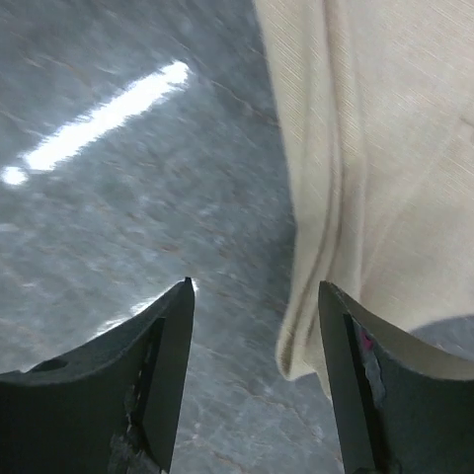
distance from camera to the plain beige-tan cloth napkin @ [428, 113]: 186 millimeters
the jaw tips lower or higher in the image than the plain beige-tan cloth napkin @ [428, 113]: Lower
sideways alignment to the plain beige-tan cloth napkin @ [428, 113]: Right: 84 millimeters
